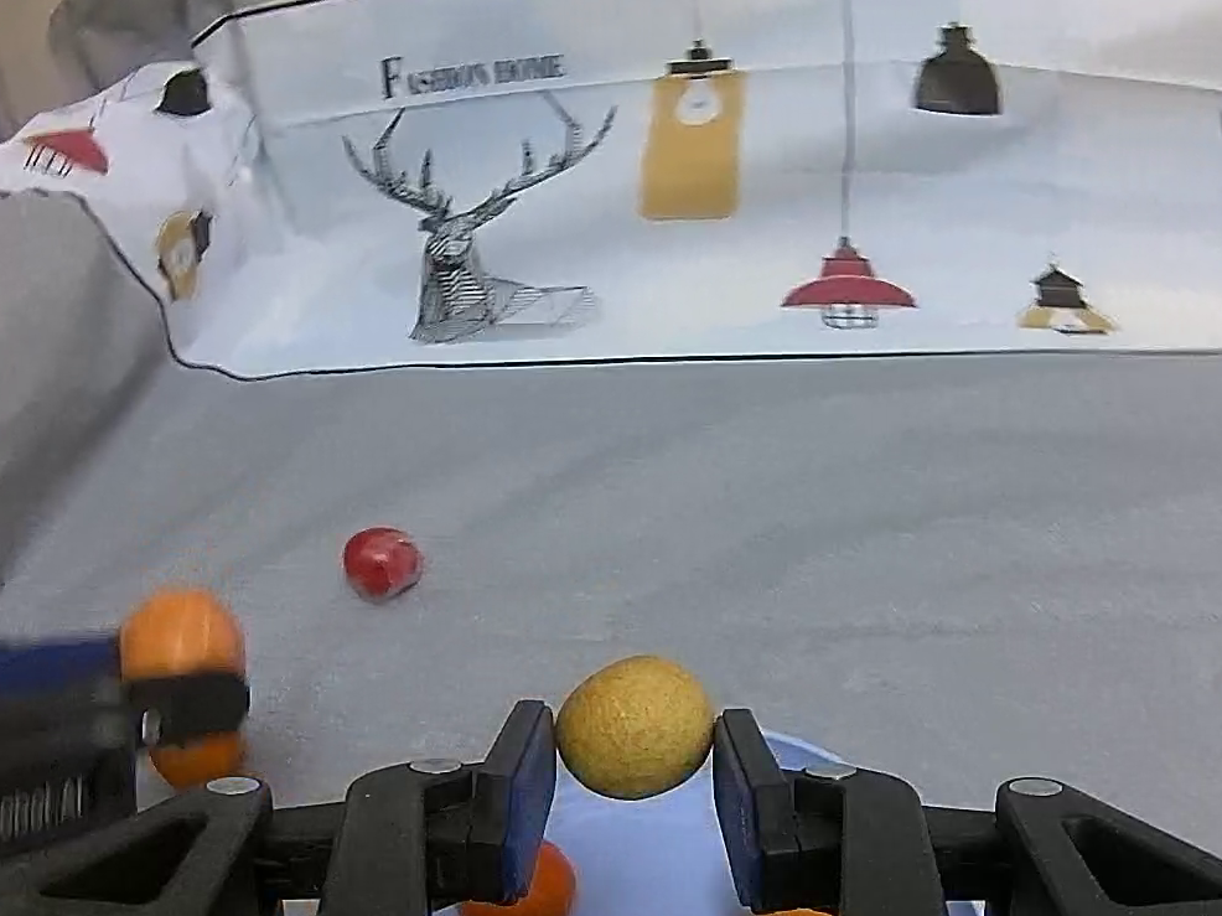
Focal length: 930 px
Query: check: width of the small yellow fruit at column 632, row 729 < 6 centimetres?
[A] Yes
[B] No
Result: A
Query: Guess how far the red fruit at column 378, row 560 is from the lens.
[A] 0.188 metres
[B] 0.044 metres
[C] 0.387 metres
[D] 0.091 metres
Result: C
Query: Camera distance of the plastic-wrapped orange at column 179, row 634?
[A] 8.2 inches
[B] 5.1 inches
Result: A
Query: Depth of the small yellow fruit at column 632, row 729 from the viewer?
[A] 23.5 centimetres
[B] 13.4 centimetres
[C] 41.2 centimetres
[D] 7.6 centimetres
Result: B
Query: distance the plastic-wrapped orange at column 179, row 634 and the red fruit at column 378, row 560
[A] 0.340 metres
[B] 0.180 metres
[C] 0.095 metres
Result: B
